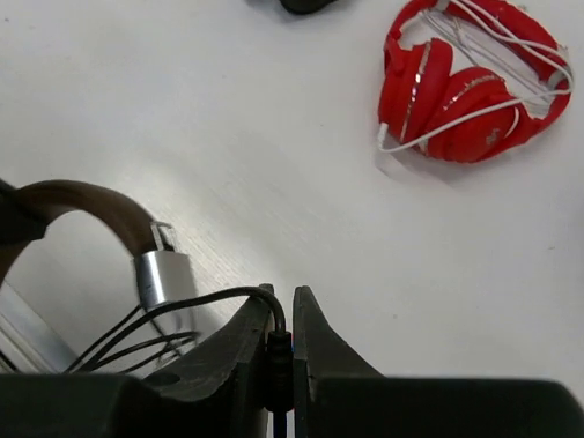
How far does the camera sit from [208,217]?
39.5cm

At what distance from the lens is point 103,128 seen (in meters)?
0.417

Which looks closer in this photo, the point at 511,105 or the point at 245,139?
the point at 511,105

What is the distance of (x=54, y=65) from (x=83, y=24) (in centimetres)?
5.1

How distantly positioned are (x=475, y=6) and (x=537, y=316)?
0.293 metres

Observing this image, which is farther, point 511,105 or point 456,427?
point 511,105

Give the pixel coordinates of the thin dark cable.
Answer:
[198, 301]

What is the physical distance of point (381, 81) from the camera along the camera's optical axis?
448mm

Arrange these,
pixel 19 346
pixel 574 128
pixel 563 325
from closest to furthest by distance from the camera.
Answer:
pixel 19 346, pixel 563 325, pixel 574 128

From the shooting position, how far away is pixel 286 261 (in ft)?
1.268

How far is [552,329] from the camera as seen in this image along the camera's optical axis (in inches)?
14.95

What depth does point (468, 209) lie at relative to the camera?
16.18 inches

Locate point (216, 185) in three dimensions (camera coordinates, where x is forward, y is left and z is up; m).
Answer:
(0.405, 0.066, 0.029)

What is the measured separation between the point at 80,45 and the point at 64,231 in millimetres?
186

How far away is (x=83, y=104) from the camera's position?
0.423m

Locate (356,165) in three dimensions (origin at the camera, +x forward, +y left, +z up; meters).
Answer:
(0.418, -0.060, 0.048)

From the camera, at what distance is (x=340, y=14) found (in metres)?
0.471

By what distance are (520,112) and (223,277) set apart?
0.284 m
